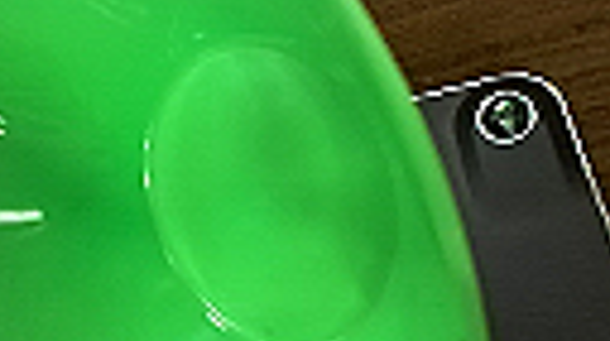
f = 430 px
(1) How far is the lime green bowl located at <189, 184> from me, looking through this camera? (Unit: centimeters)
Solution: 17.8 centimeters
(2) how far away is the point at <295, 247> from the camera in this shot
(Unit: centimeters)
Solution: 16.2 centimeters
(3) How far away does the point at <79, 16> sit from the point where this was shot? (Unit: centimeters)
Solution: 15.8 centimeters
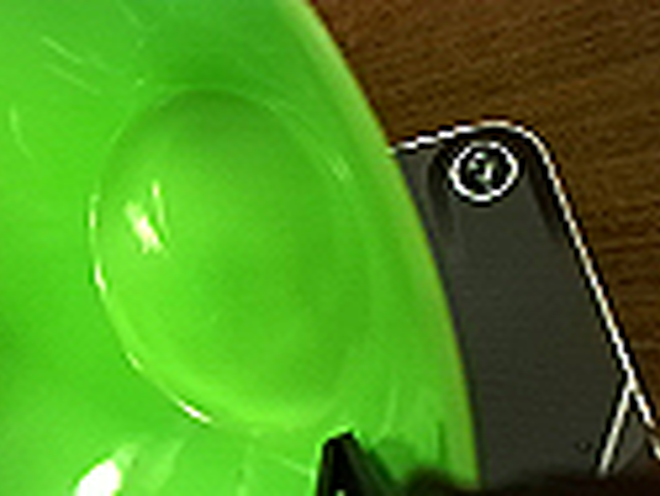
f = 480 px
(4) How far is the green bowl located at <150, 266> from me, looking through this camera? (Unit: centimeters)
Solution: 17.5 centimeters
(5) how far away is the point at <319, 387> from the camera in this shot
(Unit: centimeters)
Solution: 16.0 centimeters
(6) How far away does the point at <124, 129> sit from the point where this was shot? (Unit: centimeters)
Solution: 17.1 centimeters
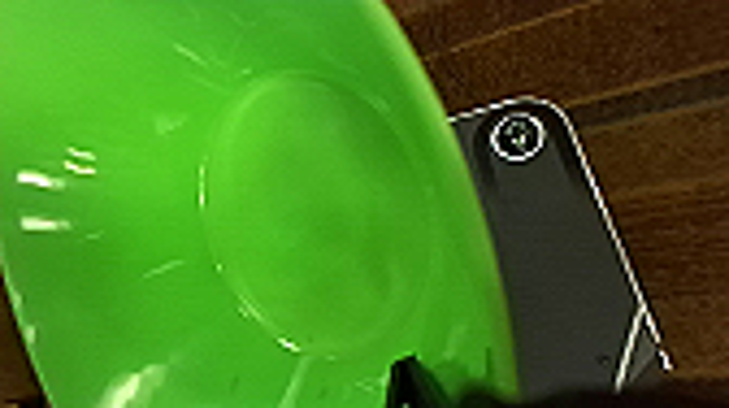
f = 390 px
(7) How far is the point at <570, 366> from me, looking through this camera? (Unit: centimeters)
Solution: 36.7 centimeters
(8) how far away is the point at <483, 167> from the camera in this shot
(Unit: centimeters)
Solution: 45.5 centimeters
(9) How far away does the point at <58, 227> sit from the point where this was shot? (Unit: centimeters)
Solution: 16.4 centimeters
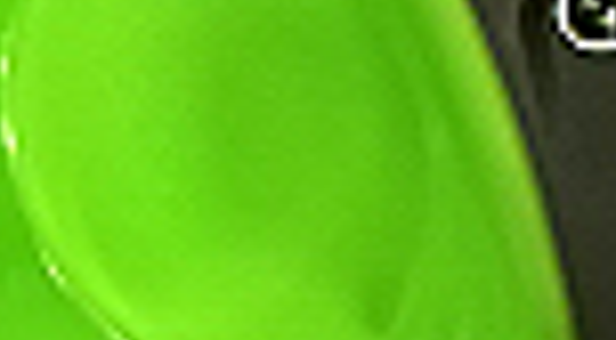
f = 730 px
(10) How far is the lime green bowl located at <133, 149> from me, looking through this camera? (Unit: centimeters)
Solution: 17.7 centimeters
(11) how far away is the point at <376, 190> from the camera in this shot
(Unit: centimeters)
Solution: 15.7 centimeters
(12) How far away does the point at <344, 36> sit from the point where this was shot? (Unit: centimeters)
Solution: 15.2 centimeters
